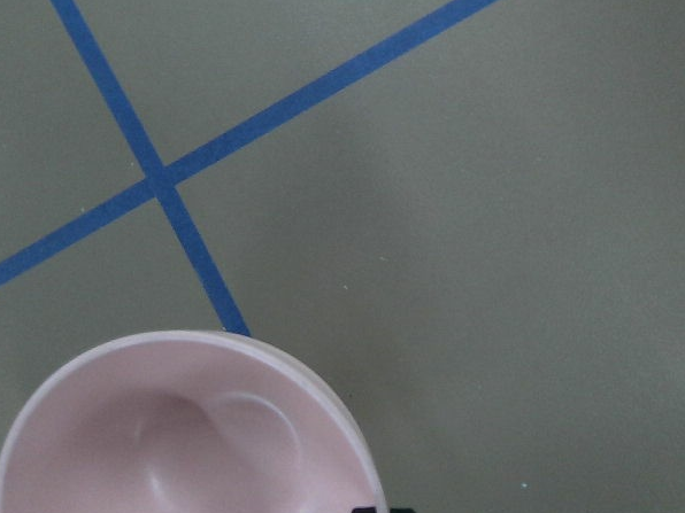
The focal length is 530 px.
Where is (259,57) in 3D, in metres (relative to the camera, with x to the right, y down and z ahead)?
(-0.038, -0.091, 0.242)

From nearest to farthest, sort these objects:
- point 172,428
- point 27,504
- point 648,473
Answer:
point 27,504, point 172,428, point 648,473

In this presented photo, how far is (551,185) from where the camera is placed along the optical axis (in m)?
0.232

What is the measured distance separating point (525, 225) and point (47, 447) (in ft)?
0.674

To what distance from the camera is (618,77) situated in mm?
229

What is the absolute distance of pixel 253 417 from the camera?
0.213 metres

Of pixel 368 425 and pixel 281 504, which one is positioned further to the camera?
pixel 368 425

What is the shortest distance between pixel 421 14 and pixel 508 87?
0.166 feet

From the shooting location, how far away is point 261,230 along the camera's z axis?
9.61 inches

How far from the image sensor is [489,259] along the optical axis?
235 millimetres

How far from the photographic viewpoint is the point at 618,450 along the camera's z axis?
23.2cm

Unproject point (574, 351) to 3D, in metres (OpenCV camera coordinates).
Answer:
(0.101, 0.041, 0.232)

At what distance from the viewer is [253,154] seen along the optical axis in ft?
0.800

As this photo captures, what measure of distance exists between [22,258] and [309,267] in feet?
0.460

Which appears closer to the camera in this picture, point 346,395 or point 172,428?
point 172,428

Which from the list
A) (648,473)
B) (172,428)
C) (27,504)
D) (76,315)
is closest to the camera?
(27,504)

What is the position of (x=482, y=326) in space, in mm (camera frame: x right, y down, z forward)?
(62, 31, 235)

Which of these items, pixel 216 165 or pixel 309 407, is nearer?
pixel 309 407

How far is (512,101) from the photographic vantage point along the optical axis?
233mm

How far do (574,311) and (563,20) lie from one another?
127 mm

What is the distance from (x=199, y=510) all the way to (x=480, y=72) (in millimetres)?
219

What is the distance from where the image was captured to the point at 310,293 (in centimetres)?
24.2

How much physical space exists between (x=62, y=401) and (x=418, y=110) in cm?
18.3
